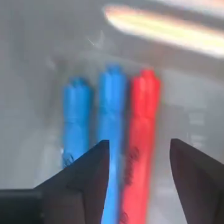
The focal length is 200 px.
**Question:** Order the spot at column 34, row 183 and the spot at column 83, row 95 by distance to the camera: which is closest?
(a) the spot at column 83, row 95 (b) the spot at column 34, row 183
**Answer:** a

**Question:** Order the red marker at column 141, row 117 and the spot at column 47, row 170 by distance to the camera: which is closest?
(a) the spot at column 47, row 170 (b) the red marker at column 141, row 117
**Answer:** b

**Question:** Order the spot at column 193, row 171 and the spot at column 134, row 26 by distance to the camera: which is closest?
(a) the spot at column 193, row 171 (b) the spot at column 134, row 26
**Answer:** a

